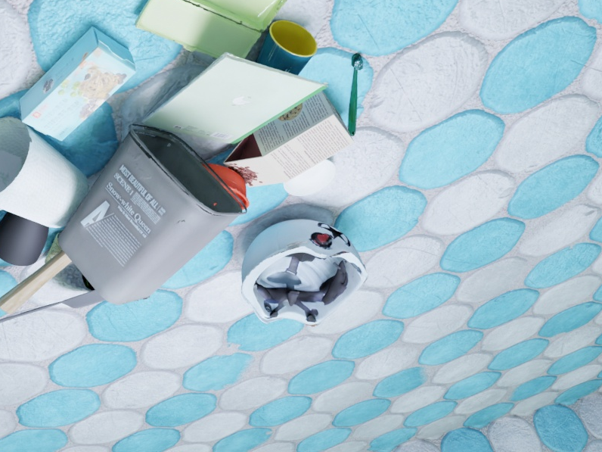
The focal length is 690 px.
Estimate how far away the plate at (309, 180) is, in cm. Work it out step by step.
Opposite edges: (287, 193), (335, 166)
Actual size across the view ≈ 10.5 cm
Size in pixels = √((335 − 287)² + (193 − 166)²) = 55 px
Depth = focal length × actual size / size in pixels = 690 × 10.5 / 55 = 131.7 cm
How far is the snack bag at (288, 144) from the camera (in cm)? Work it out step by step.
Opposite edges: (225, 165), (329, 101)
Actual size across the view ≈ 21.4 cm
Size in pixels = √((329 − 225)² + (165 − 101)²) = 122 px
Depth = focal length × actual size / size in pixels = 690 × 21.4 / 122 = 121.0 cm
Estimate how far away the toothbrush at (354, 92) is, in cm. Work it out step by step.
Opposite edges: (358, 52), (353, 135)
Actual size across the view ≈ 14.4 cm
Size in pixels = √((358 − 353)² + (135 − 52)²) = 83 px
Depth = focal length × actual size / size in pixels = 690 × 14.4 / 83 = 119.7 cm
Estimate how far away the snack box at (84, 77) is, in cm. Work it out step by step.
Opposite edges: (34, 129), (120, 43)
Actual size across the view ≈ 17.6 cm
Size in pixels = √((120 − 34)² + (129 − 43)²) = 122 px
Depth = focal length × actual size / size in pixels = 690 × 17.6 / 122 = 99.5 cm
